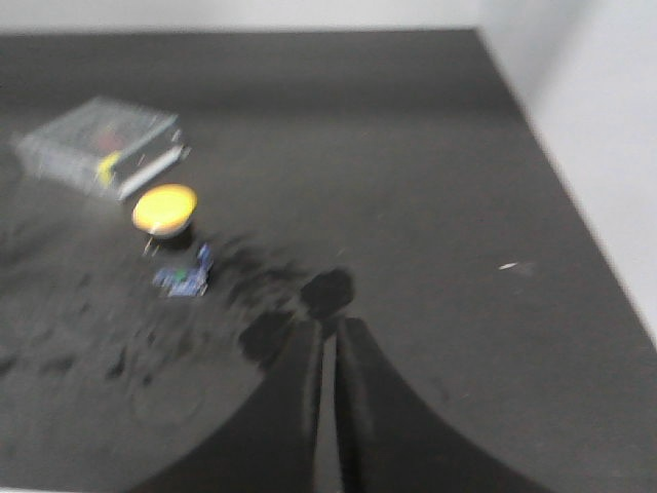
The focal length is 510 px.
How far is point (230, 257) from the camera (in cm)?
41.1
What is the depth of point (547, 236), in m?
0.423
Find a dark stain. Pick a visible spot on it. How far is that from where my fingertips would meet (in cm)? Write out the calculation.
Where the fingertips would meet: pixel (328, 356), depth ≈ 12.0 cm
Dark stain: pixel (326, 293), depth ≈ 37.9 cm
Ahead = object depth - fingertip depth = 37.9 - 12.0 = 25.9 cm
Right of the fingertips ≈ -0.1 cm
Down from the fingertips ≈ 1.7 cm
Distance = √(ahead² + right² + down²) = √(25.9² + (-0.1)² + 1.7²) = 26.0 cm
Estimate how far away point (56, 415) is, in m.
0.306
